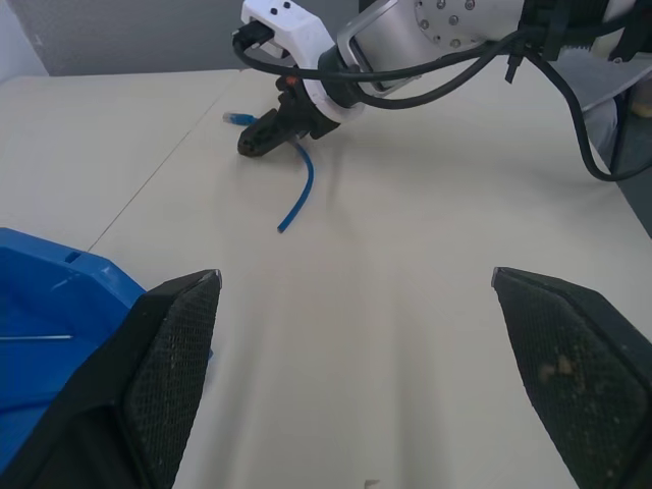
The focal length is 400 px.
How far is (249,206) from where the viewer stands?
0.350 metres

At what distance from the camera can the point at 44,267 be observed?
0.659 feet

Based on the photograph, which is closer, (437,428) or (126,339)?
(126,339)

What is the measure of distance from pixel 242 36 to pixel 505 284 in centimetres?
28.1

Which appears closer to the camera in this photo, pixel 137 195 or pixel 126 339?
pixel 126 339

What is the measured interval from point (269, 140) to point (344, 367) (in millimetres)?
226

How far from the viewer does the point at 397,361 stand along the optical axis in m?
0.229

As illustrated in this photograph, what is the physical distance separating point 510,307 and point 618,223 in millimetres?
264

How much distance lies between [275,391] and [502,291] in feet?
0.521

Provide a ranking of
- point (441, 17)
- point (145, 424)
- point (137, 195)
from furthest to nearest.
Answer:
point (137, 195) → point (441, 17) → point (145, 424)

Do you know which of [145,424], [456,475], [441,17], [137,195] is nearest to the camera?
[145,424]

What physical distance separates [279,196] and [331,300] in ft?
0.415

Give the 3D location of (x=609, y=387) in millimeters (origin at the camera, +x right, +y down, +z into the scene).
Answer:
(44, 22, 62)

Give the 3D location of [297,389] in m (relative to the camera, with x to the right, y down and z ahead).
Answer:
(-0.015, 0.079, 0.222)

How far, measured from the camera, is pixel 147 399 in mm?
62

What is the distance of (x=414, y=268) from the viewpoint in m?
0.279

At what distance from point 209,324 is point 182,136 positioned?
42.6 centimetres

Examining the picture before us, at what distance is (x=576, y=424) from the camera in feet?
0.227

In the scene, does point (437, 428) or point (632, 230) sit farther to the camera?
point (632, 230)

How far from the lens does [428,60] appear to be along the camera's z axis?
0.276 m

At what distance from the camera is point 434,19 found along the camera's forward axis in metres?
0.257

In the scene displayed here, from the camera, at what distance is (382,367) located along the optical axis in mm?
227

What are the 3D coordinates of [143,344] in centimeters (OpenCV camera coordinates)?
(-2.9, 1.6, 6.4)
